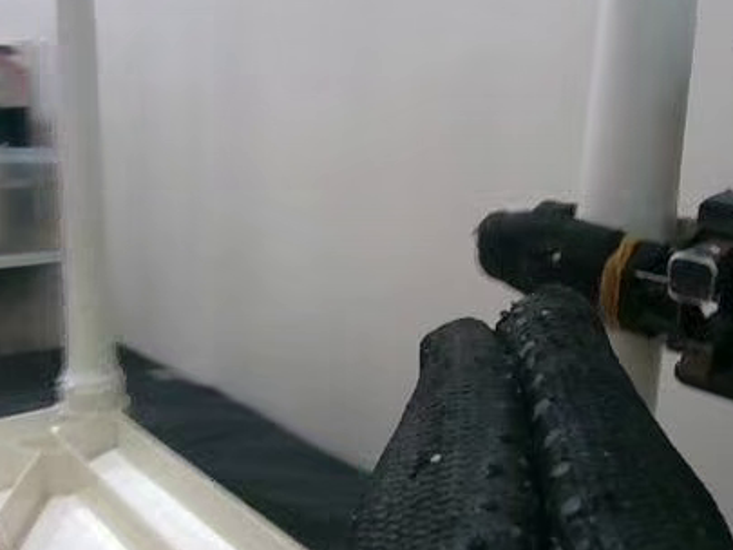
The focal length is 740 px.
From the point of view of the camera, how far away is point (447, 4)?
2.189 feet

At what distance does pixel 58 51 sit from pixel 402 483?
1.986 ft

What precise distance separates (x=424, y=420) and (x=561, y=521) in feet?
0.053

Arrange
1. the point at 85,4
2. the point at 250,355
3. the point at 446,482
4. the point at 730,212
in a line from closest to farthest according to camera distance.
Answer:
the point at 446,482, the point at 730,212, the point at 85,4, the point at 250,355

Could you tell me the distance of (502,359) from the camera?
8.1 cm

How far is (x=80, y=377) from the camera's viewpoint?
0.594m

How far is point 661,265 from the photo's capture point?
229mm

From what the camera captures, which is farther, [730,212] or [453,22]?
[453,22]

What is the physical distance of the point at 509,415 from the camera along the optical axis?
0.068 meters

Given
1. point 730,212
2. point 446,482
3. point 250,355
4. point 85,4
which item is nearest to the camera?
point 446,482

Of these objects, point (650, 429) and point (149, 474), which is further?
point (149, 474)

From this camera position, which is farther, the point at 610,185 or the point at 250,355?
the point at 250,355

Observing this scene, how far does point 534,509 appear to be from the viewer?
2.43 inches

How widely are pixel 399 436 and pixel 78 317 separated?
0.567 meters

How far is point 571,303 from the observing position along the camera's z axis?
0.092 m

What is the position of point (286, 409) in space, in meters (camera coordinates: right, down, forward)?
(-0.092, 0.159, 0.893)

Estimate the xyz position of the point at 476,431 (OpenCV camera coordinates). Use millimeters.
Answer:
(10, 14, 66)

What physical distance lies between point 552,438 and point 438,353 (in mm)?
25

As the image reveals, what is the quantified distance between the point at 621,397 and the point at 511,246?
0.198 m

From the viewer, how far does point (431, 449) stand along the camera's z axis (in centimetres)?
6.6

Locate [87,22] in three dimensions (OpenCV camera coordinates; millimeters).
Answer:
(-211, -193, 591)

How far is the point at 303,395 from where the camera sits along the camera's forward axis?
2.854 feet

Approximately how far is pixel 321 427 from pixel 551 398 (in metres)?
0.801
